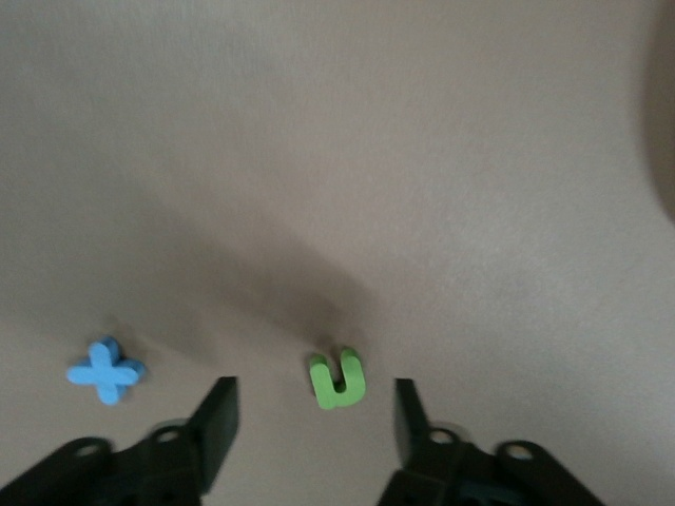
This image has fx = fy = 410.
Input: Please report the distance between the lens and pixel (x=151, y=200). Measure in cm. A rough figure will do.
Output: about 17 cm
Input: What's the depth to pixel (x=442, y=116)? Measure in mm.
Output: about 166 mm
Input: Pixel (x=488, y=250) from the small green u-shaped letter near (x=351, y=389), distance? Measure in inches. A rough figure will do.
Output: about 3 in
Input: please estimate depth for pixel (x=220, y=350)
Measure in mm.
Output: about 185 mm
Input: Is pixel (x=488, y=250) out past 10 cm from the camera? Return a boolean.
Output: true
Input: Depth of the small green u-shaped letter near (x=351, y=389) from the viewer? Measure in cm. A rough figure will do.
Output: about 18 cm
